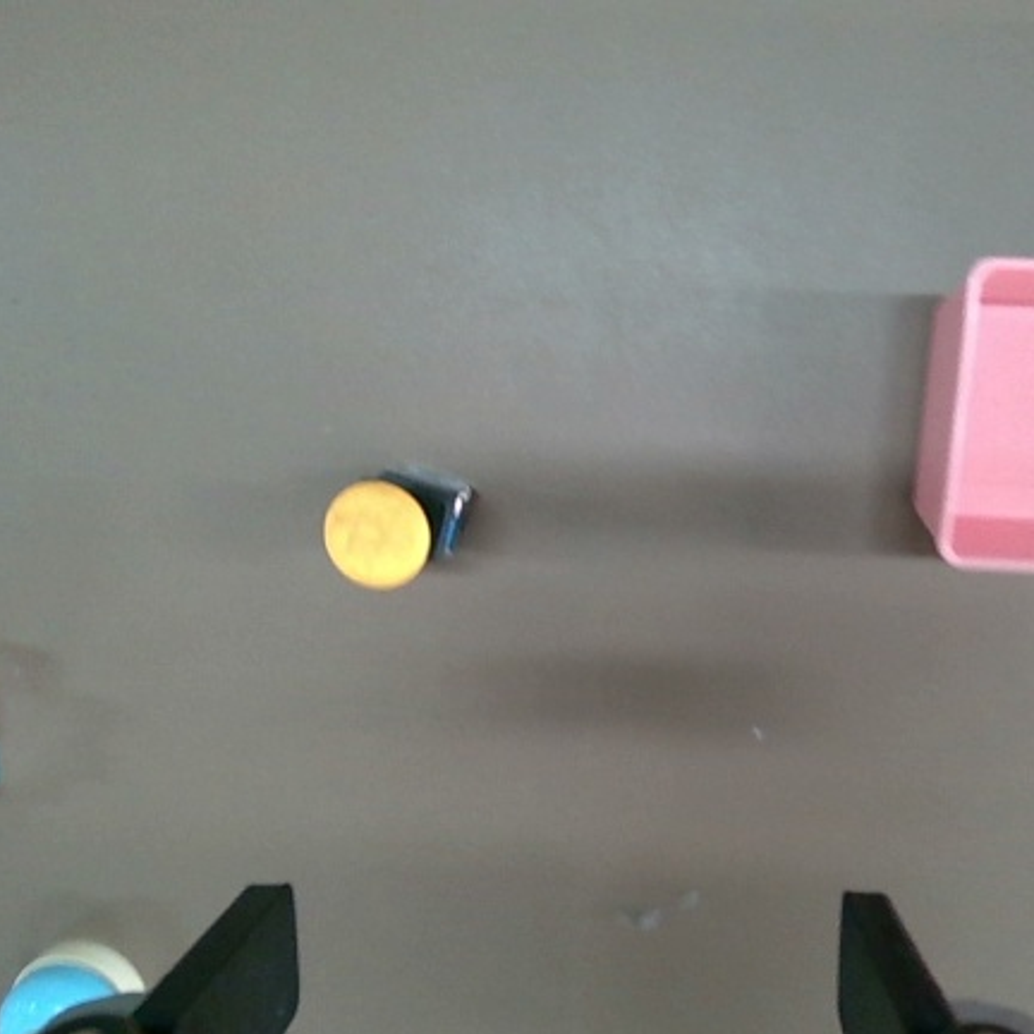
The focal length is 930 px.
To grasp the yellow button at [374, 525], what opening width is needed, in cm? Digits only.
3.9
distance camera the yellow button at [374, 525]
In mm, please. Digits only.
337
